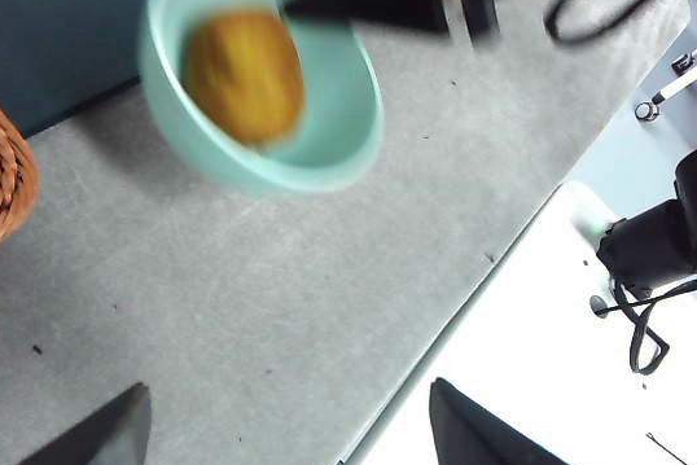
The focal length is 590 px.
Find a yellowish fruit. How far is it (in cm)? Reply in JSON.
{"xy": [245, 74], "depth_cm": 30.4}
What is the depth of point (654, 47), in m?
0.69
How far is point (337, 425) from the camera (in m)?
0.34
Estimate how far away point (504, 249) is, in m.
0.46
